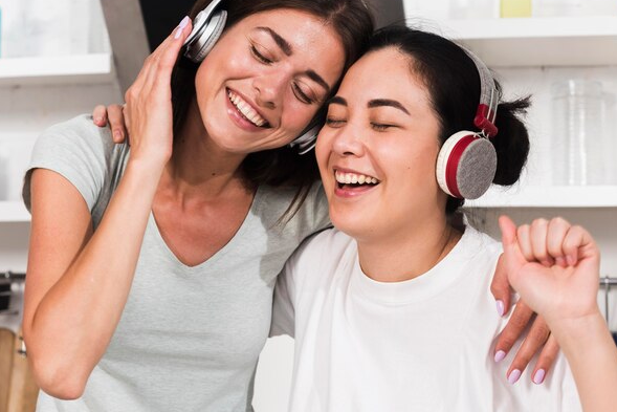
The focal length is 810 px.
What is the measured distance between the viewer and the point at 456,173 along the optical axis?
1110mm

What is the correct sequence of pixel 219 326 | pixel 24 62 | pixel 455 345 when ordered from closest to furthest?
pixel 455 345 < pixel 219 326 < pixel 24 62

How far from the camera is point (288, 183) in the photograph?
141cm

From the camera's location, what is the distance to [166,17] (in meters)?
1.76

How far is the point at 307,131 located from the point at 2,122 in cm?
125

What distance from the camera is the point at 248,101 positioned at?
3.95 ft

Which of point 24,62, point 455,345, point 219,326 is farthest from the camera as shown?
point 24,62

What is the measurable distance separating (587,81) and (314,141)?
89cm

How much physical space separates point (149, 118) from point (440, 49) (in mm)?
447

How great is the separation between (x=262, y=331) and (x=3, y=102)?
4.08 ft

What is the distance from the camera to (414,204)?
1175 mm

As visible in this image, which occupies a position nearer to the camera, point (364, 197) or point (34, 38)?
point (364, 197)

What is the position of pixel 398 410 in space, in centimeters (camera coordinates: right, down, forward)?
(13, 29, 115)

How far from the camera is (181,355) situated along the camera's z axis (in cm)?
133

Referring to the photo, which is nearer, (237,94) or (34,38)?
(237,94)

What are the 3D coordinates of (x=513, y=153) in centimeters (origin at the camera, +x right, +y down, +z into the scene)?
(33, -8, 130)

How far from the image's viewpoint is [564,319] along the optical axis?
0.93m

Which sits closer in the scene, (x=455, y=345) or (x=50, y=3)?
(x=455, y=345)

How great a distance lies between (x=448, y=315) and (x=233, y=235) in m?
0.40

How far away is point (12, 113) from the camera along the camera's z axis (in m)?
2.23

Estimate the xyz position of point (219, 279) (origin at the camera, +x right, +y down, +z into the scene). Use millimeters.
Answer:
(-146, 120, 1337)

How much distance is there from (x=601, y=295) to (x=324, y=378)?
99cm

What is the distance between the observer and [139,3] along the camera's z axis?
181 centimetres
